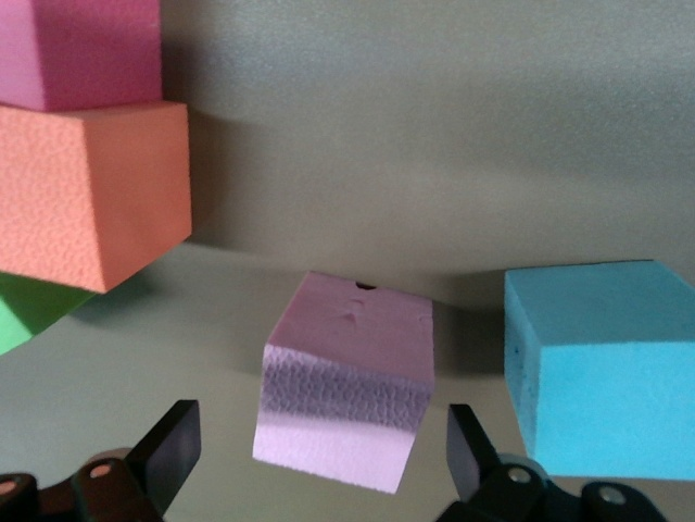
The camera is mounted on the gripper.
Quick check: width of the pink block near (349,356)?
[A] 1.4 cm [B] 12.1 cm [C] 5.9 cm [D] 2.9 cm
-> [C]
